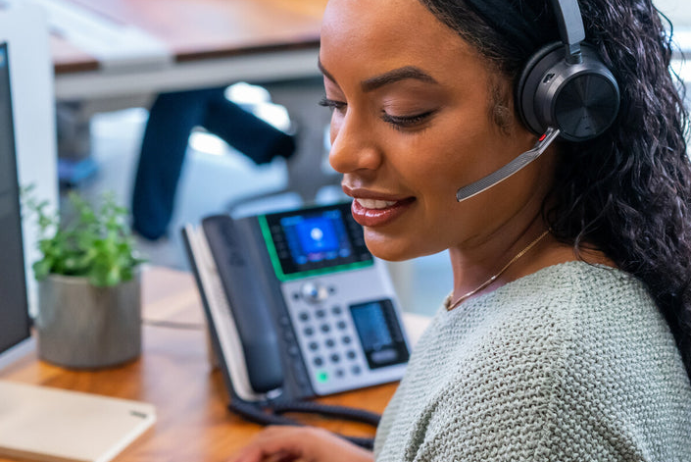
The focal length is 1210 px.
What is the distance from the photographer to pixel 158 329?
60.6 inches

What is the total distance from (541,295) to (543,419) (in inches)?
4.3

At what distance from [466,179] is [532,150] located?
5cm

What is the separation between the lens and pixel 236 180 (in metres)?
4.21

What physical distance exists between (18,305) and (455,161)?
0.62 m

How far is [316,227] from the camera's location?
1.46m

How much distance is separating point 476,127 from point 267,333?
0.54 metres

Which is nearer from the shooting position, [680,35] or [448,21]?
[448,21]

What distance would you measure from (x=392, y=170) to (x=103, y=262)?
559 millimetres

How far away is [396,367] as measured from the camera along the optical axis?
142cm

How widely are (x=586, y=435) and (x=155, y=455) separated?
58 centimetres

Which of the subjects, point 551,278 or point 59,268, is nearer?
point 551,278

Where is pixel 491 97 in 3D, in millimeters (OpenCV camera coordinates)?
(106, -97, 870)

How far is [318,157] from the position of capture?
3227 mm

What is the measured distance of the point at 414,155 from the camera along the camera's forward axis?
89cm

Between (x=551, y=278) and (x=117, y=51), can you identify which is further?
(x=117, y=51)

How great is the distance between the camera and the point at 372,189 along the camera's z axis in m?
0.93

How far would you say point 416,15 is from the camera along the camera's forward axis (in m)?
0.85

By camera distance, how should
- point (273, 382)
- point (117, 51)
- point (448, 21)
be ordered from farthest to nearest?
point (117, 51) > point (273, 382) > point (448, 21)

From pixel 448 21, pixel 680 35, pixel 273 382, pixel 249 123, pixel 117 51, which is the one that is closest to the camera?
pixel 448 21

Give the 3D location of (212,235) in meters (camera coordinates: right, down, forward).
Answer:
(-0.16, 0.01, 1.41)

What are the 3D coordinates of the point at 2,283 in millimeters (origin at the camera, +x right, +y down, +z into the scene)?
(-362, 56, 1279)

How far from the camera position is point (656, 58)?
94 centimetres
